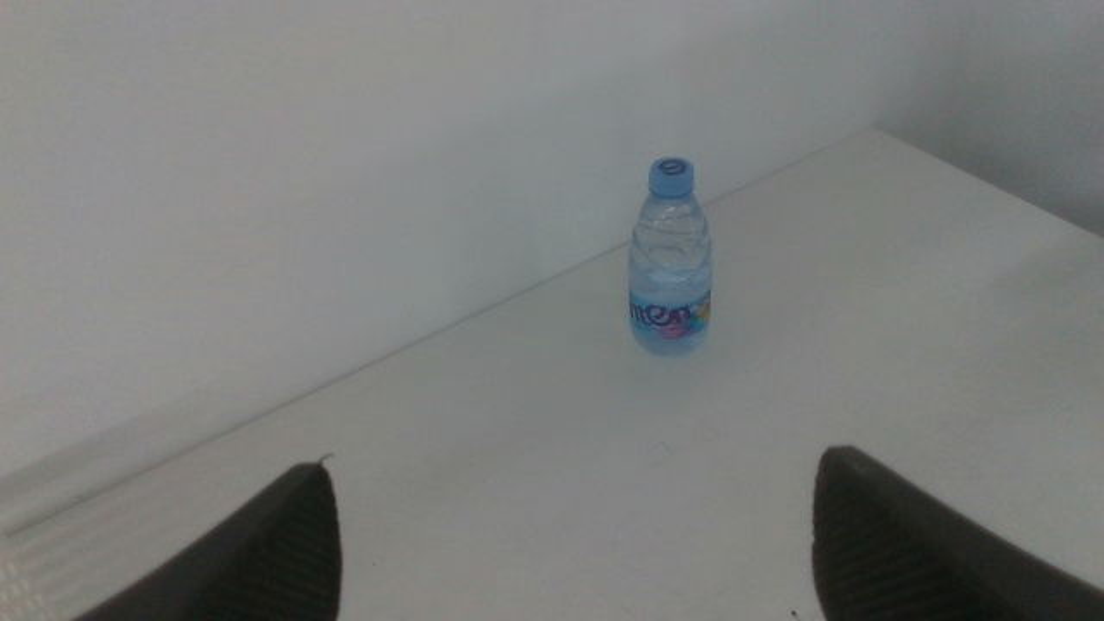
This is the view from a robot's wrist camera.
A gripper closing on the bottle seen at (673, 247) needs an opening of about six centimetres.
Along the camera's viewing axis, the bottle seen at (673, 247) is fifty-seven centimetres out.
